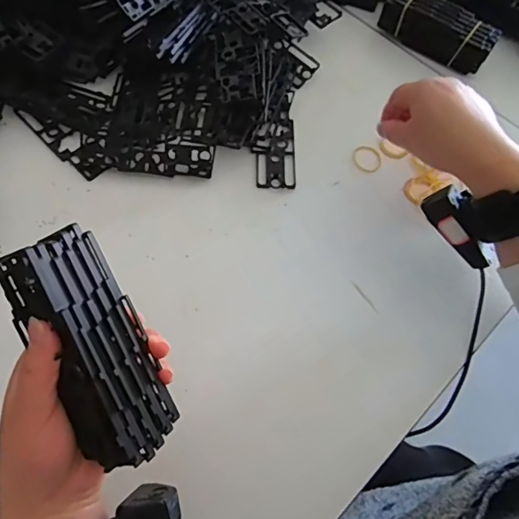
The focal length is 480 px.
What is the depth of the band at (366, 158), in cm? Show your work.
Edge pixels: (352, 159), (381, 159)
Actual size: about 3.0 cm
Apparent size = 381 - 352 = 29 px
Distance = focal length * actual size / apparent size = 480 * 3.0 / 29 = 49.7 cm
